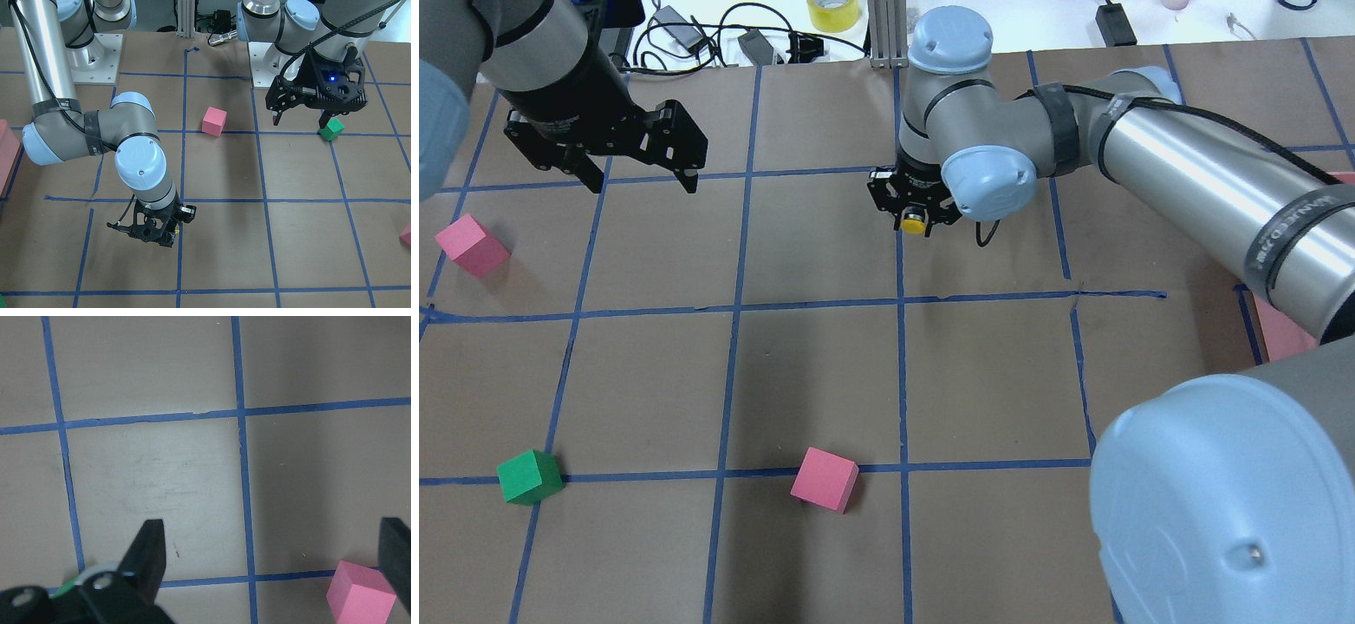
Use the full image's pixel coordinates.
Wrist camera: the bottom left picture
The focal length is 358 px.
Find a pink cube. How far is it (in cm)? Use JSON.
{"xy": [361, 593], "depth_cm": 44.6}
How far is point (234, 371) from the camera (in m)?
0.463
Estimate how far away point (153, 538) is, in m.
0.127
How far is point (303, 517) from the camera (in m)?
0.495
